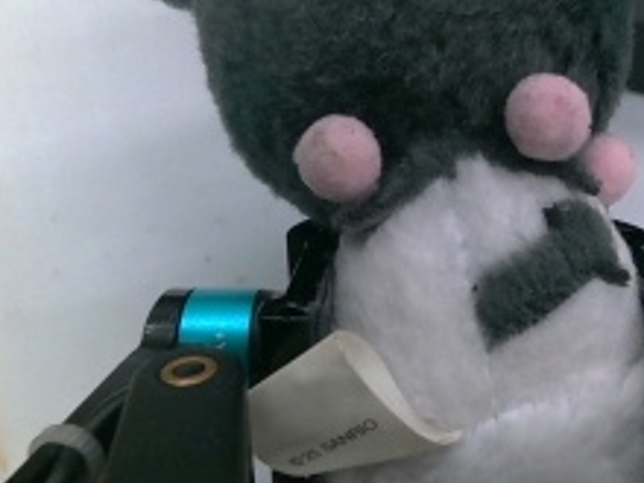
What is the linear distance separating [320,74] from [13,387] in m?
0.135

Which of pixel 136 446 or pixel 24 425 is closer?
pixel 136 446

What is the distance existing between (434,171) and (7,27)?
6.67 inches

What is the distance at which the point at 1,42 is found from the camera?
0.194 meters

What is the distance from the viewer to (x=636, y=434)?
0.071 meters

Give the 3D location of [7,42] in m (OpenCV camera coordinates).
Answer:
(-0.089, -0.057, 0.194)

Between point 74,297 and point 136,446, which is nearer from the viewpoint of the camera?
point 136,446

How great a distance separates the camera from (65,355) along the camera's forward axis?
0.167 meters

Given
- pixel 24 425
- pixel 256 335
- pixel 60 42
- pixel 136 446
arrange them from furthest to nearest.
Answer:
pixel 60 42
pixel 24 425
pixel 256 335
pixel 136 446

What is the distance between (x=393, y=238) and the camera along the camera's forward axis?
0.239 ft

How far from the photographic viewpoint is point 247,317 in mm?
90

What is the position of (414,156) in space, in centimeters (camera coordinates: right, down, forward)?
(1.1, -1.0, 7.2)

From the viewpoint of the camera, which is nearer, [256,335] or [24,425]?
[256,335]

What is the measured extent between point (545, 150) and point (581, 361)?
25 mm

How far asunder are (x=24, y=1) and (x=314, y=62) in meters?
0.162

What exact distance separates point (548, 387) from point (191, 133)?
0.425ft

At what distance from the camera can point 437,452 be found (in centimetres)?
7.4

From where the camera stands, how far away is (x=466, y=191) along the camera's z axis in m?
0.071

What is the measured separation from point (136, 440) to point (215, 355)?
0.055 feet

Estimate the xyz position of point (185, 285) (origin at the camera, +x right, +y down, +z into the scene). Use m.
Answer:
(-0.033, 0.011, 0.166)

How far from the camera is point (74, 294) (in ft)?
0.560

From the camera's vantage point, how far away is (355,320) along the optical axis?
0.078 m

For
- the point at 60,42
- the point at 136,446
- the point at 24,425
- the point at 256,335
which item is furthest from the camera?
the point at 60,42
